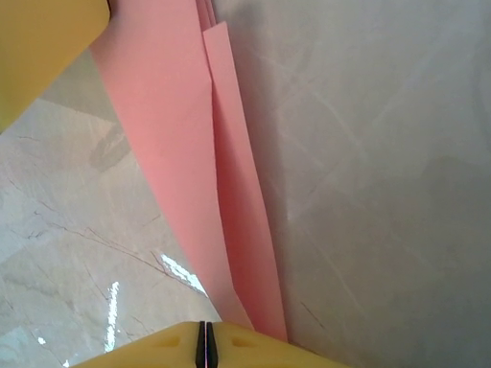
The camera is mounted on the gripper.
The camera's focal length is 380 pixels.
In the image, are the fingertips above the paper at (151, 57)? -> No.
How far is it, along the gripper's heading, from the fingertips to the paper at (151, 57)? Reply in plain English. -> Measured along the approach axis, the fingertips are short of the paper at (151, 57) by 0.025 meters.
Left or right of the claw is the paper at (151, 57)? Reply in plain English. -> The side of the gripper that the paper at (151, 57) is on is the left.
